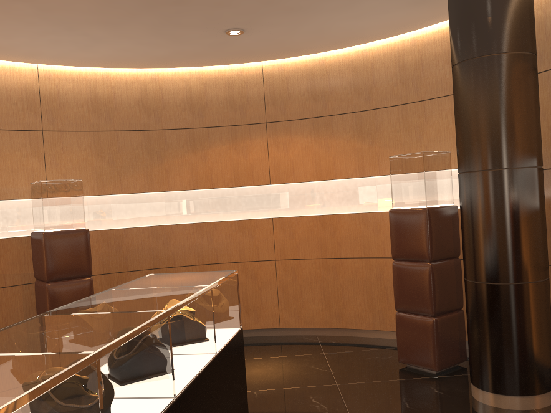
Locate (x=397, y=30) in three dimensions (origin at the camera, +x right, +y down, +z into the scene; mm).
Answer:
(1247, -1804, 5673)

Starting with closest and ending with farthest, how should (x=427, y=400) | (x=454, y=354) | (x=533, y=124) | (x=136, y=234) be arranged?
1. (x=533, y=124)
2. (x=427, y=400)
3. (x=454, y=354)
4. (x=136, y=234)

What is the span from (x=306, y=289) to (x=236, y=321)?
3252 millimetres

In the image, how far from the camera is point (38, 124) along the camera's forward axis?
20.1 feet

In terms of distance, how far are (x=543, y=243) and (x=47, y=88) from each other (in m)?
5.23

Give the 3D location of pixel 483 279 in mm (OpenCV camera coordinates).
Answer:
(1560, 546, 4122)

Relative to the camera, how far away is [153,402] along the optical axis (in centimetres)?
207

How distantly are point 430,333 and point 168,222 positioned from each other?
3.34 metres

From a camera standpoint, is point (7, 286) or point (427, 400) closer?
point (427, 400)

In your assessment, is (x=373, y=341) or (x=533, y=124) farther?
(x=373, y=341)

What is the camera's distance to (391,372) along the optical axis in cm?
506

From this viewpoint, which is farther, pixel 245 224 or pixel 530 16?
pixel 245 224

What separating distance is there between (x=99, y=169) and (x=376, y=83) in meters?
3.31

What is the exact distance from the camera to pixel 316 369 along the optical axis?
5.33 metres

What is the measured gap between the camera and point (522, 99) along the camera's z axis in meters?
4.00

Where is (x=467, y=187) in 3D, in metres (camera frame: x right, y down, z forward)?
(1.46, -0.14, 4.21)

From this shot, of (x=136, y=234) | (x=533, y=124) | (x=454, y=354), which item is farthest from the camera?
(x=136, y=234)

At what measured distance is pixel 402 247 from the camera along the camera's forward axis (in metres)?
5.10

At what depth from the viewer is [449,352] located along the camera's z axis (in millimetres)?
4971

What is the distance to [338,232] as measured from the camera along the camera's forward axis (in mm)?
6448

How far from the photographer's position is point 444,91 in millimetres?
5628

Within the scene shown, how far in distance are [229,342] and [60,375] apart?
70.2 inches

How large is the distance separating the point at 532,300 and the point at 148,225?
170 inches
